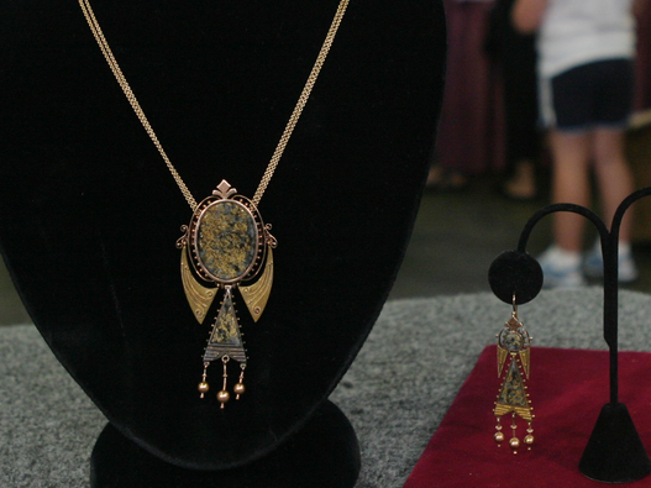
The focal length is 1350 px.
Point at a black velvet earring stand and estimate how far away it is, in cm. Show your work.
Location: (614, 416)
Opposite edges: (602, 481), (631, 194)
Size in pixels = √((631 - 602)² + (481 - 194)²) = 288 px
True size ≈ 14.6 cm
Depth = focal length · true size / size in pixels = 1350 · 14.6 / 288 = 68.4 cm
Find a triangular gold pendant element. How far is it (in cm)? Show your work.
Location: (260, 287)
Opposite edges: (251, 315), (271, 246)
Size in pixels = √((271 - 251)² + (315 - 246)²) = 72 px
True size ≈ 3.7 cm
Depth = focal length · true size / size in pixels = 1350 · 3.7 / 72 = 69.4 cm
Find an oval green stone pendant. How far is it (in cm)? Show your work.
Location: (226, 237)
Opposite edges: (224, 180), (226, 286)
Size in pixels = √((226 - 224)² + (286 - 180)²) = 106 px
True size ≈ 5.4 cm
Depth = focal length · true size / size in pixels = 1350 · 5.4 / 106 = 68.8 cm
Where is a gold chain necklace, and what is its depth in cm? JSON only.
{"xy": [220, 214], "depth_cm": 69.3}
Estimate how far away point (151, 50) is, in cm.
71.8
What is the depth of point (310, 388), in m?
0.69
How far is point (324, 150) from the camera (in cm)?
70.6
